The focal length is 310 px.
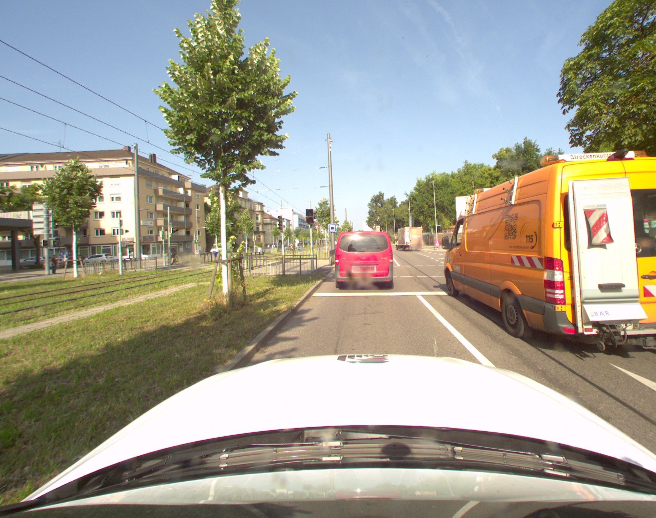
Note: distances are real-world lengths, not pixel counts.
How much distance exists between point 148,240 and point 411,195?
5502 centimetres

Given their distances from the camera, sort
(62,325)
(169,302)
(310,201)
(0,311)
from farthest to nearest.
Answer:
(310,201) → (0,311) → (169,302) → (62,325)

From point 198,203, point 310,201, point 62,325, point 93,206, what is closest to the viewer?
point 62,325

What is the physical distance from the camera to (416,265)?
18.1 metres

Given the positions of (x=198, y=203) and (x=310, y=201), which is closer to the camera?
(x=310, y=201)

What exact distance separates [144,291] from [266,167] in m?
6.96

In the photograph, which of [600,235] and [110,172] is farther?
[110,172]

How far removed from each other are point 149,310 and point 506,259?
7.40 m

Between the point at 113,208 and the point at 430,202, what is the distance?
60.4 metres

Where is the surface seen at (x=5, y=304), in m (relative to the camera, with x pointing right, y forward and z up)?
(-9.12, 9.98, -1.25)

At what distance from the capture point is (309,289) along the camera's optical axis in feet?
30.7

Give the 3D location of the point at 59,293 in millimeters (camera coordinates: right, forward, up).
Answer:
(-9709, 12513, -1191)

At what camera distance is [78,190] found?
1796cm

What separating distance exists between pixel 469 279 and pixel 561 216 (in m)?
3.22

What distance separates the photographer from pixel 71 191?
17632 mm

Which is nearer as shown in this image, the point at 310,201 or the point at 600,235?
the point at 600,235

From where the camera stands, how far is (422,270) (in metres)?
14.9

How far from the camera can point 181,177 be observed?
69.4 m

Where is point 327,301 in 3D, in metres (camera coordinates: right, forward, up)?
(0.05, 8.03, -1.05)

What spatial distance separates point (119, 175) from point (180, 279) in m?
49.2

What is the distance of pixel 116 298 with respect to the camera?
9.83 meters

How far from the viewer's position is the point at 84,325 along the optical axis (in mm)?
6225

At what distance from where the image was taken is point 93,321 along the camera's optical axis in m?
6.54
